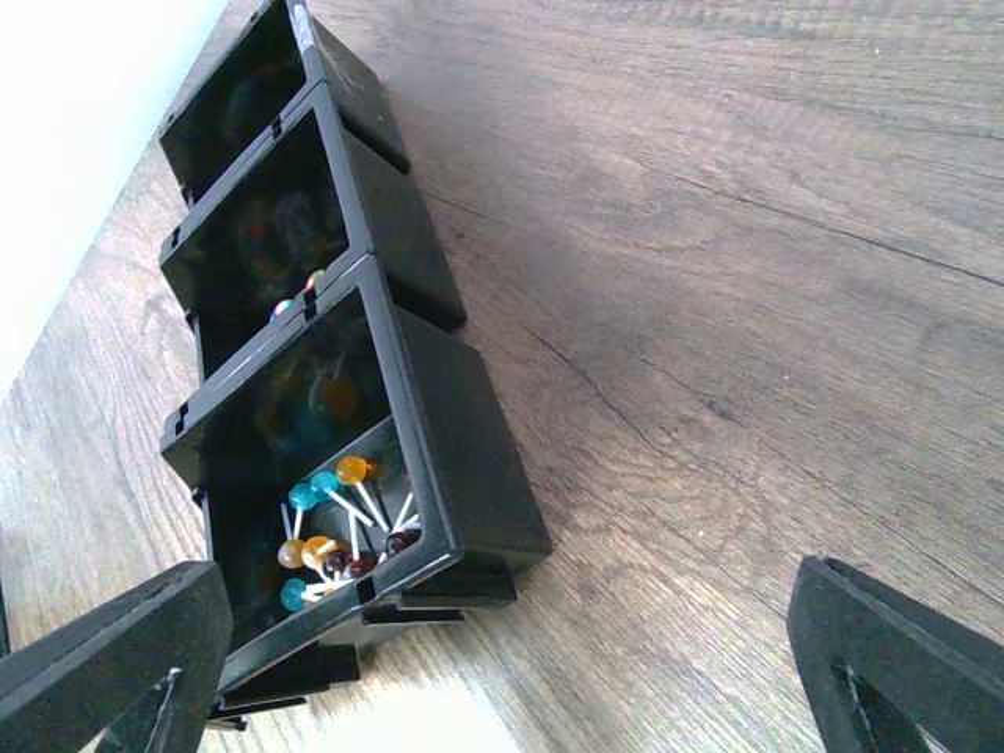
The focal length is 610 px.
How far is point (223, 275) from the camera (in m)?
0.358
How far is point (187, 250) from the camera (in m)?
0.337
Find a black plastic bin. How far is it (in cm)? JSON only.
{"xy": [284, 54], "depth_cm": 38.5}
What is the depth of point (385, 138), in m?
0.344
